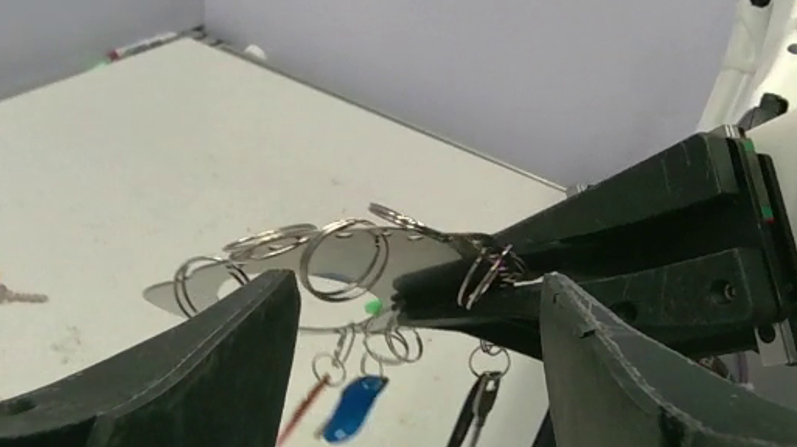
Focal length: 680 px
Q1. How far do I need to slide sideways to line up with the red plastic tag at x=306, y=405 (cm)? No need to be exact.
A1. Estimate: 10 cm to the left.

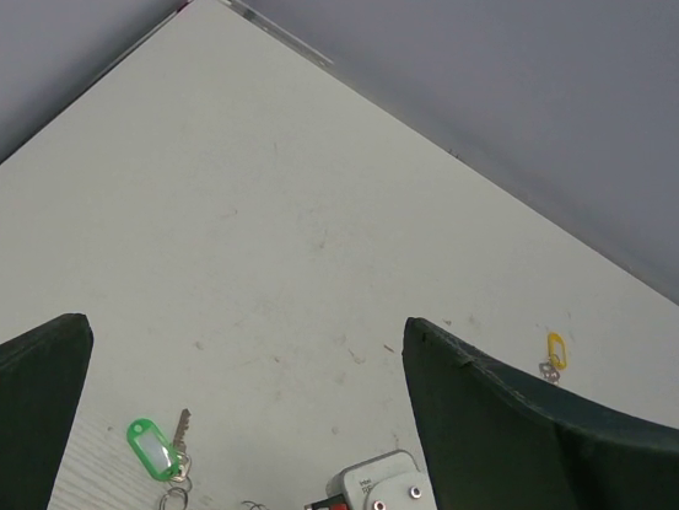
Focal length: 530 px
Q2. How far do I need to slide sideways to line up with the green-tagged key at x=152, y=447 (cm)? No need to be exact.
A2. Estimate: 8 cm to the left.

